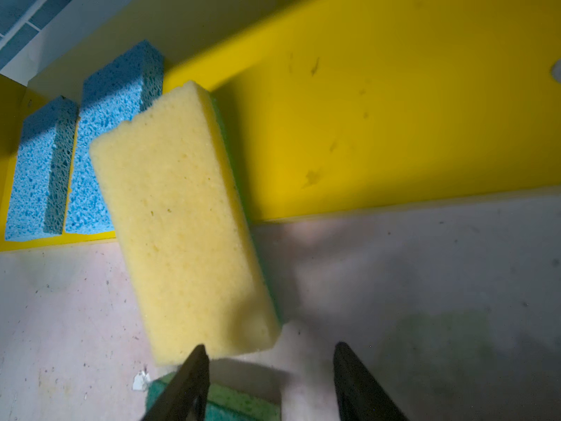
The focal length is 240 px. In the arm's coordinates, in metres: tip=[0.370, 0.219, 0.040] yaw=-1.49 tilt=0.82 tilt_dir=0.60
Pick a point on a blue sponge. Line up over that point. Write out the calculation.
Blue sponge: at (35, 215)
Where the gripper would land: (271, 350)
Gap right in the image ≈ -0.218 m
Gap up in the image ≈ 0.078 m
Image right, in the arm's axes = (cos(yaw), sin(yaw)) = (cos(-1.49), sin(-1.49)) = (0.081, -0.997)
Image up, in the arm's axes = (-sin(yaw), cos(yaw)) = (0.997, 0.081)
Move = gap right × image right + gap up × image up = -0.218 × (0.081, -0.997) + 0.078 × (0.997, 0.081) = (0.060, 0.224) m
Target = tip + move = (0.370, 0.219) + (0.060, 0.224) = (0.430, 0.443) m
Distance to move = √(0.060² + 0.224²) = 0.232 m
Lined up already (within 0.02 m)? 0.232 ≥ 0.02, so no
